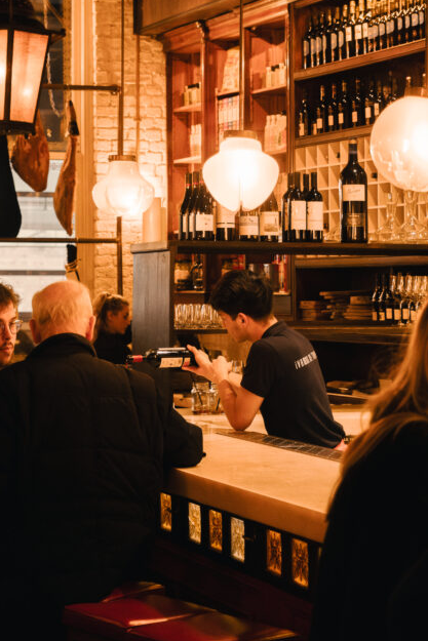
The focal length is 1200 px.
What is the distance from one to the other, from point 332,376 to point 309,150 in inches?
61.2

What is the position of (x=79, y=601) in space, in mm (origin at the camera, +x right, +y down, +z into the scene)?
(-385, 802, 3485)

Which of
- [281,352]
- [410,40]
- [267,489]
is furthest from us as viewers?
[410,40]

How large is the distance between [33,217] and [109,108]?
113 centimetres

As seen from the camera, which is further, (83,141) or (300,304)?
(83,141)

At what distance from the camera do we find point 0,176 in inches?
185

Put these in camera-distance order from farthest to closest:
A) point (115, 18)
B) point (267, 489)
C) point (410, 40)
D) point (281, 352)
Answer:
point (115, 18), point (410, 40), point (281, 352), point (267, 489)

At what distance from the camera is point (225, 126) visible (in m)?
9.35

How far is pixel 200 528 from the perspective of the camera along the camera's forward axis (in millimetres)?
3855

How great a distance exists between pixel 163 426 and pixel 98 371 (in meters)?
0.32

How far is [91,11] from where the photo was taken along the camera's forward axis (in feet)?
32.7

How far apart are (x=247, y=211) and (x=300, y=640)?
309 centimetres

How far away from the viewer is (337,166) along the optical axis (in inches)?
310

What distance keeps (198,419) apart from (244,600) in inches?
70.1

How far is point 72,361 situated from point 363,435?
1670mm

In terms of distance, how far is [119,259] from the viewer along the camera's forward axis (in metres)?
7.82

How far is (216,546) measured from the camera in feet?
12.4

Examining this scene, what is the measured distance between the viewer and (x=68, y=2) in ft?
33.0

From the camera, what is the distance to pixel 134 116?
1019cm

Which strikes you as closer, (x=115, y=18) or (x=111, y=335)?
(x=111, y=335)

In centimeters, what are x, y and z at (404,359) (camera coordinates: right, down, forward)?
(33, 7, 209)

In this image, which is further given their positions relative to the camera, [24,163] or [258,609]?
[24,163]

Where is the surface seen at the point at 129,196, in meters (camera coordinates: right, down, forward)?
(-0.46, -0.67, 6.49)
